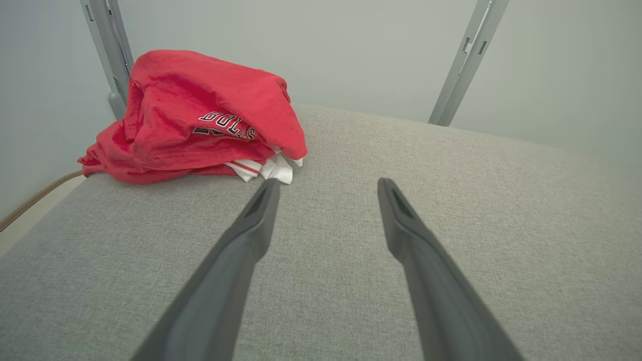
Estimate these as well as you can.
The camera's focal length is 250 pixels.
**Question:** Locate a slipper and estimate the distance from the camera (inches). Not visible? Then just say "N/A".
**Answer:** N/A

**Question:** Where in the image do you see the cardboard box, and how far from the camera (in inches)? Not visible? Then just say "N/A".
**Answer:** N/A

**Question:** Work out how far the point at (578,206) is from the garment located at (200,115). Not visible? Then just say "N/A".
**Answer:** Around 19.5 inches, point to point.

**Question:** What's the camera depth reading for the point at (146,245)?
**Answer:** I'd say 8.6 inches.

